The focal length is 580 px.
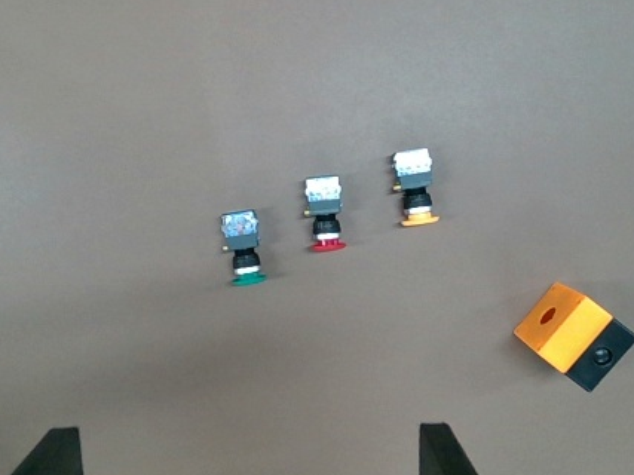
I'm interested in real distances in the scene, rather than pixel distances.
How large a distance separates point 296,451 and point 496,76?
46.6cm

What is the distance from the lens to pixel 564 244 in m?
0.62

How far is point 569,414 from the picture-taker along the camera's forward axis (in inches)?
25.44

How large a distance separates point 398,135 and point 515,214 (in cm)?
15.0

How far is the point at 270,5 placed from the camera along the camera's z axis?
23.50 inches

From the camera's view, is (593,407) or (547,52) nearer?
(547,52)

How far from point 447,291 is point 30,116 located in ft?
1.63

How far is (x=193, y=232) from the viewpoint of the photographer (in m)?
0.63

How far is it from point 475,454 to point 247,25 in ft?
1.75

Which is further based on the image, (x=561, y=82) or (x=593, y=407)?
(x=593, y=407)

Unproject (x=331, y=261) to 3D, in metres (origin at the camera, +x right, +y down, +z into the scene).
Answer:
(0.016, 0.026, 0.631)

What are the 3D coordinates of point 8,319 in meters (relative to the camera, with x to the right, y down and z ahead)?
(-0.357, 0.095, 0.646)

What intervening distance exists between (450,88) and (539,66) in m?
0.09

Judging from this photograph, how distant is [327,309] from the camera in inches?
25.09

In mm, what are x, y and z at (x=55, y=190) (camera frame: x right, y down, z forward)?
(-293, -52, 627)

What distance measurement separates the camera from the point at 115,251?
24.95 inches

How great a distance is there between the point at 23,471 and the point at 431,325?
0.55m

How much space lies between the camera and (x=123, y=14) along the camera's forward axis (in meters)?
0.60

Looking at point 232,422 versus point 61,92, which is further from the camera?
point 232,422

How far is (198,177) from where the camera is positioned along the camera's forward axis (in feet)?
2.04

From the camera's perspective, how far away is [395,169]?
61.2 centimetres
